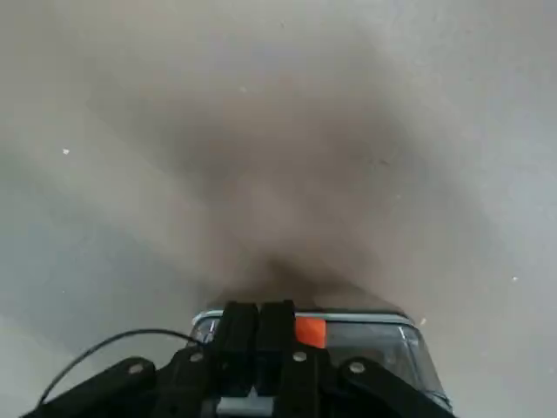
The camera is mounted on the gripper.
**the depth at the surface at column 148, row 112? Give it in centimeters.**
That's 14.1 cm.

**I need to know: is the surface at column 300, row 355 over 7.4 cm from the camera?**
Yes.

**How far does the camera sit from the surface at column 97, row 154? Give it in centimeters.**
It's about 15.3 cm away.

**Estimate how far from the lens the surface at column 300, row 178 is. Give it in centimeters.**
15.0 cm, roughly.

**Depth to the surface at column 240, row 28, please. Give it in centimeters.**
Looks like 12.3 cm.

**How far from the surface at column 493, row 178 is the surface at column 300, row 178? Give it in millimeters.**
~83 mm

